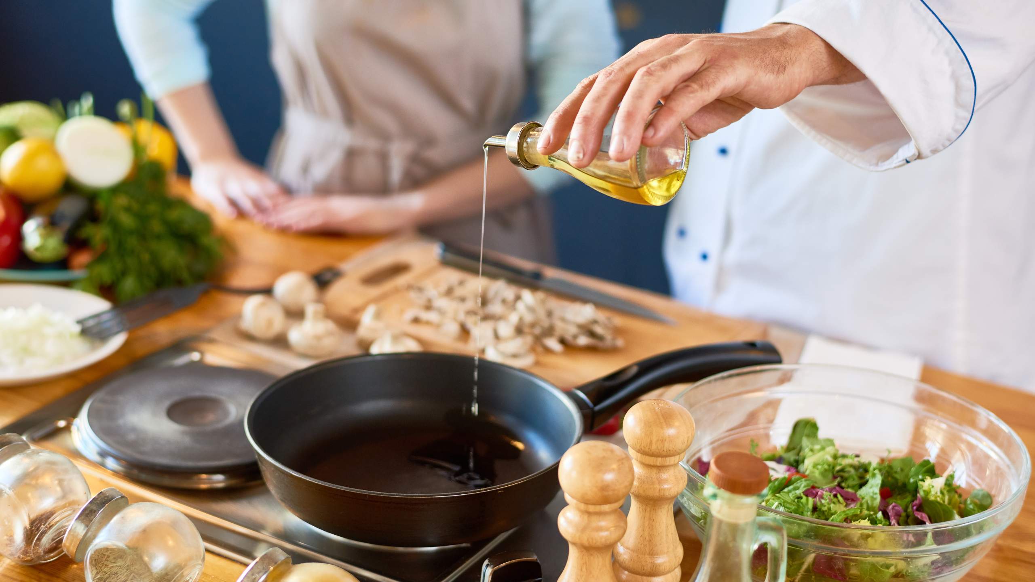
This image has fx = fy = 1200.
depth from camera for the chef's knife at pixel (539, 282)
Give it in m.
Along the camera's viewing axis, the chef's knife at pixel (539, 282) is 1.250 meters out.

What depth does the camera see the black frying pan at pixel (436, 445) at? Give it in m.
The distance between the lens and the black frying pan at pixel (436, 445) is 0.918 meters.

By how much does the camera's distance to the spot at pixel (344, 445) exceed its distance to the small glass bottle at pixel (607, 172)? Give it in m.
Depth-wise, the spot at pixel (344, 445) exceeds the small glass bottle at pixel (607, 172) by 0.121 meters.

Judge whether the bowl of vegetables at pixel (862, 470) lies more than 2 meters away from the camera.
No.

